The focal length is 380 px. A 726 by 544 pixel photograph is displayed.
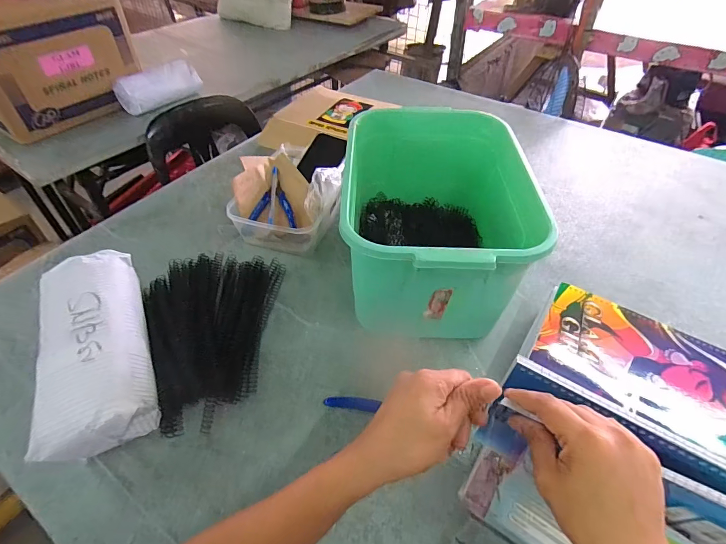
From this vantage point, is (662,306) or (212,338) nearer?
(212,338)

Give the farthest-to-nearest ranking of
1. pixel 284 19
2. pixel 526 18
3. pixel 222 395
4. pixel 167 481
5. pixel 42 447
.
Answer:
pixel 284 19 → pixel 526 18 → pixel 222 395 → pixel 167 481 → pixel 42 447

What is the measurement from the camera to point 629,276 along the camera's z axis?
62.8 centimetres

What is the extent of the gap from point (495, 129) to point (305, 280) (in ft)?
1.230

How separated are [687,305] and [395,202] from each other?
1.619 ft

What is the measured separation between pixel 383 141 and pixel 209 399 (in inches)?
18.65

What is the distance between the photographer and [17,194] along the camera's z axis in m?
1.995

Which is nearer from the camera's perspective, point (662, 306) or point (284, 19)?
point (662, 306)

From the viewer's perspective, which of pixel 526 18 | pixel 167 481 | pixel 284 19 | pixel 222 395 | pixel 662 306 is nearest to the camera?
pixel 167 481

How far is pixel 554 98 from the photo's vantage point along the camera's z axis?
118.9 cm

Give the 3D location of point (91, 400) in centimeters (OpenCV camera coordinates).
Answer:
(-28.0, 13.3, 39.3)

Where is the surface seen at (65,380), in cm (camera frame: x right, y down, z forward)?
(-31.6, 11.5, 40.5)

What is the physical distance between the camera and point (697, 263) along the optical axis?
2.120 feet

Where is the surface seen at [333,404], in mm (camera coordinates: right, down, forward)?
(-36, 163, 470)

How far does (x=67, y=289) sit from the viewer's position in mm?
487

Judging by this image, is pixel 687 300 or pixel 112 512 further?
pixel 687 300

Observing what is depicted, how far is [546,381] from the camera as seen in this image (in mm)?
304

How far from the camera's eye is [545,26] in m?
1.722

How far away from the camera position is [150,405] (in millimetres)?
415

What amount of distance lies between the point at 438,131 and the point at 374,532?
55.7 cm

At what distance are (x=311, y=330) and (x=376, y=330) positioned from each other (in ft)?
0.322

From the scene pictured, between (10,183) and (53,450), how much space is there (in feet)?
7.304

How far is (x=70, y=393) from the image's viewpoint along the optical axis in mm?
396
